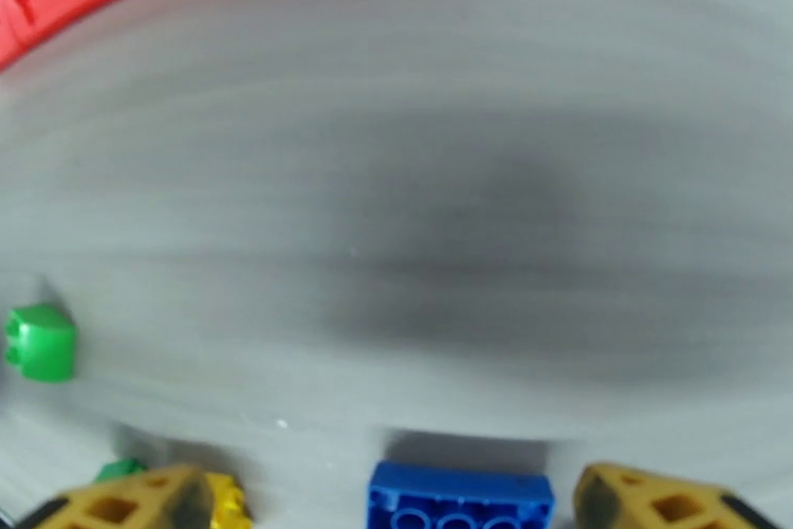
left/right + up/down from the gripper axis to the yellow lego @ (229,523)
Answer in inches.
2.8 in to the left; 3.0 in down
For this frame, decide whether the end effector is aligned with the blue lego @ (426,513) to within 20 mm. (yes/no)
no
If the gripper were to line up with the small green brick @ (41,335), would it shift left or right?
left
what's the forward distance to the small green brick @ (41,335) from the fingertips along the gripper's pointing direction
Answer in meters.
0.070 m
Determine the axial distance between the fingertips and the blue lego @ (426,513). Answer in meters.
0.024 m
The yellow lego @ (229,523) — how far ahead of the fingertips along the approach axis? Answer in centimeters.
3.1 cm
